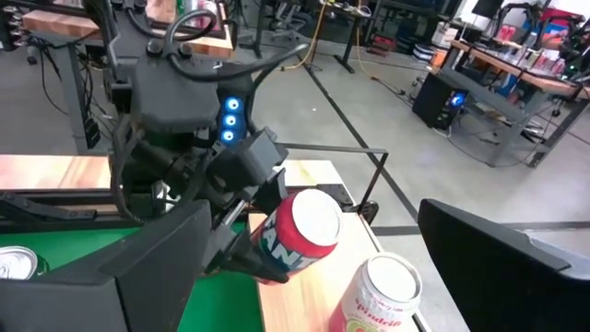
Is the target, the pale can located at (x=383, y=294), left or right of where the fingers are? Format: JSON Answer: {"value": "right"}
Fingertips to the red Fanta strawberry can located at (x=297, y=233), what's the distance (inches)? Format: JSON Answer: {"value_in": 5.9}
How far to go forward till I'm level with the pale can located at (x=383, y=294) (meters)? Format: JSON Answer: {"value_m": 0.115}
